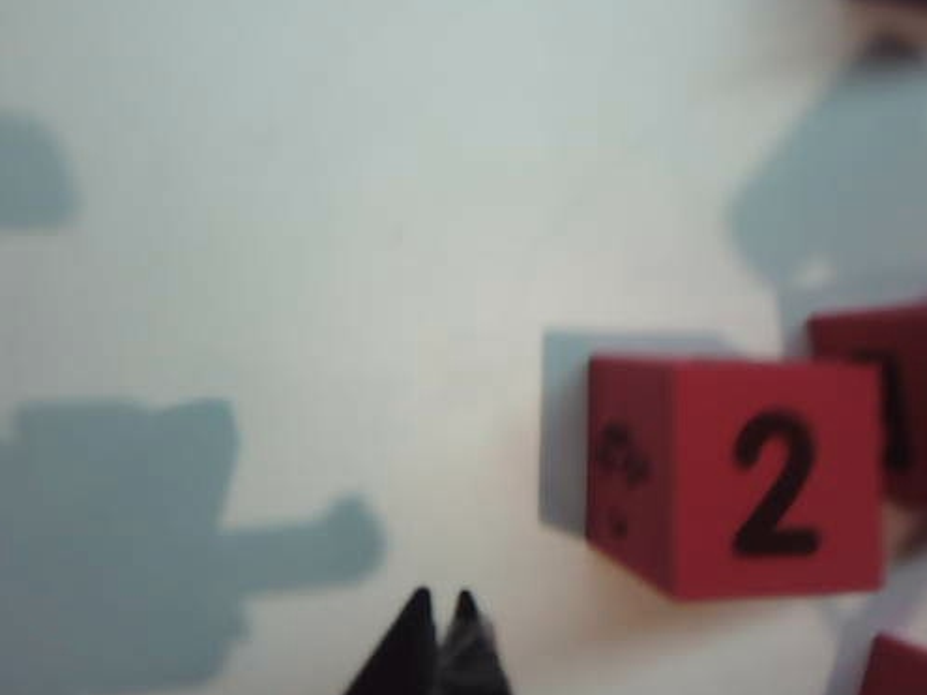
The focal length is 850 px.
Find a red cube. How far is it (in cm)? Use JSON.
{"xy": [916, 688], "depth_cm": 22.5}
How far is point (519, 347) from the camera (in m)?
0.221
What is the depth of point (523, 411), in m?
0.220
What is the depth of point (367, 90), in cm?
21.6
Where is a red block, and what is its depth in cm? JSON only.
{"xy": [735, 486], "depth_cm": 17.9}
